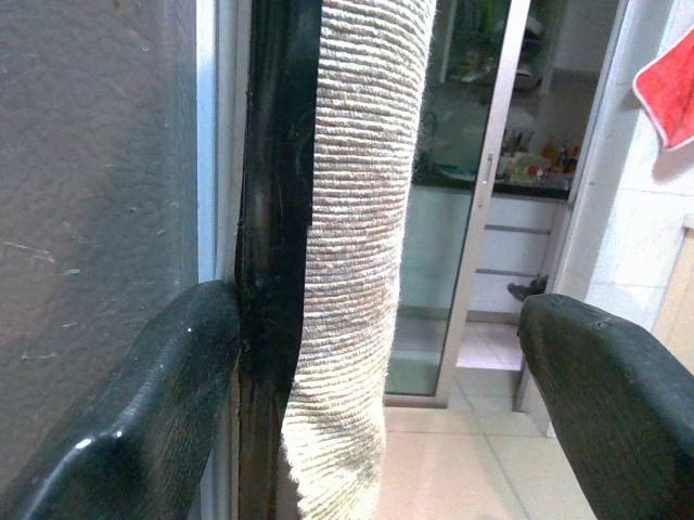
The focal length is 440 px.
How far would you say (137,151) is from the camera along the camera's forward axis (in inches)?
3.30

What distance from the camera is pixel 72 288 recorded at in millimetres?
90

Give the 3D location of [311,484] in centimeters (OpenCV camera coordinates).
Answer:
(-0.9, 5.1, 10.0)

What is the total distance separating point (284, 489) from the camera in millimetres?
99

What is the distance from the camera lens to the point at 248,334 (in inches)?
3.47

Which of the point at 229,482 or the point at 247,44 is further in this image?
the point at 229,482

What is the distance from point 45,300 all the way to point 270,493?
0.216 ft

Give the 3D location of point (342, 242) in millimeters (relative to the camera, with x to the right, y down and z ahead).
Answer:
(-2, -4, 88)

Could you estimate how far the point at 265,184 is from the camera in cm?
7.9

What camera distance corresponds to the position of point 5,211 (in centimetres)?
8.1

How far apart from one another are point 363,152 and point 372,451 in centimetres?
7.6

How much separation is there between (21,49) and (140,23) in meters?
0.020

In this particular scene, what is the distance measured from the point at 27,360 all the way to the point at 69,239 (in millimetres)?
29

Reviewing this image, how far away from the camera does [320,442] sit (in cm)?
9.9

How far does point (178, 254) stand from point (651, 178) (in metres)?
1.365

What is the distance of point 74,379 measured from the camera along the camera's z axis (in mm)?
96

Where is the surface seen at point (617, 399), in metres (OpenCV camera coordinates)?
(0.041, 0.021, 0.068)

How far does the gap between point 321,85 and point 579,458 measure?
0.079m

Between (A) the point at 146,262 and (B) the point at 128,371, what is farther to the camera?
(A) the point at 146,262

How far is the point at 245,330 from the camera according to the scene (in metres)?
0.088
